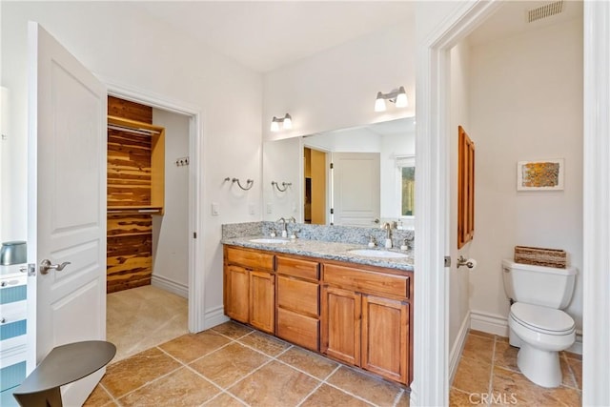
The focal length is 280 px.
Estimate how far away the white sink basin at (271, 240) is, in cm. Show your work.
Edges: (249, 240), (288, 241)
Actual size ≈ 39.7 cm
Size in pixels = √((288 - 249)² + (241 - 240)²) = 39 px
Depth = focal length · actual size / size in pixels = 280 · 39.7 / 39 = 285.0 cm
